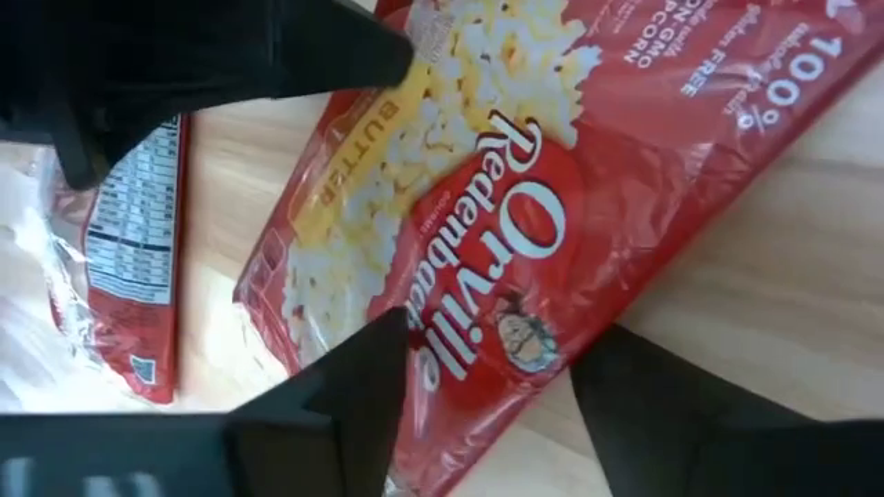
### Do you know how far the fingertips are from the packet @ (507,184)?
Looks like 3.5cm.

